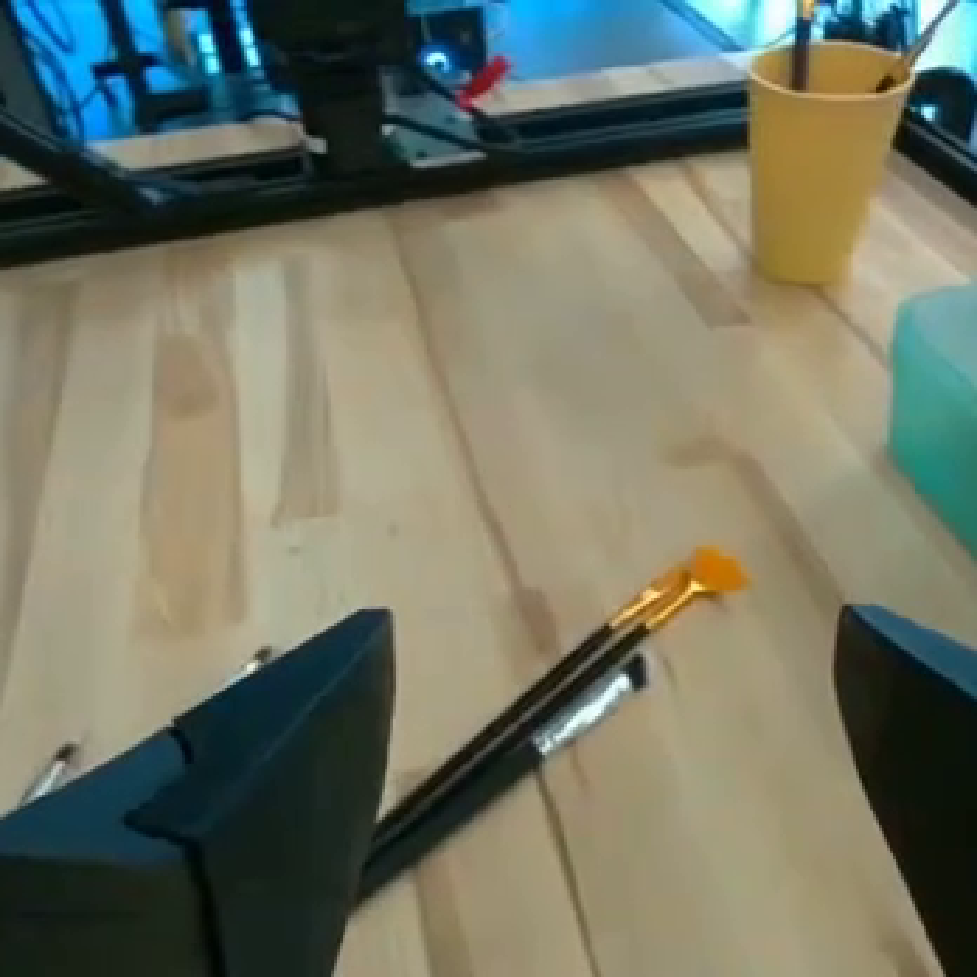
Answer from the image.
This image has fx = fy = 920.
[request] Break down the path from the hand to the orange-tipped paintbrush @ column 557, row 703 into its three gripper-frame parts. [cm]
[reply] I'd say 0.8 centimetres to the left, 11.9 centimetres down and 17.1 centimetres forward.
